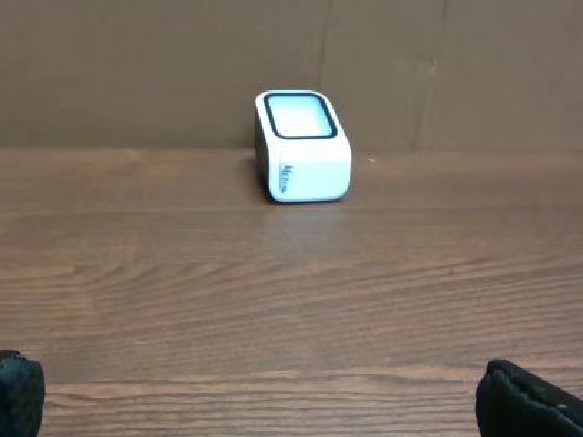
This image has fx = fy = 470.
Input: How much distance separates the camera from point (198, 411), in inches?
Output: 10.9
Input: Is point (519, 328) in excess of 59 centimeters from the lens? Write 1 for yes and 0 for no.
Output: 0
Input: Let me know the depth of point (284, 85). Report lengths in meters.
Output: 0.603
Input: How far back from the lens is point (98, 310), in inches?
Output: 13.4
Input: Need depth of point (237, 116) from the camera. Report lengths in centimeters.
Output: 61.6
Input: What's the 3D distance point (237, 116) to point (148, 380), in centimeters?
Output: 40.3
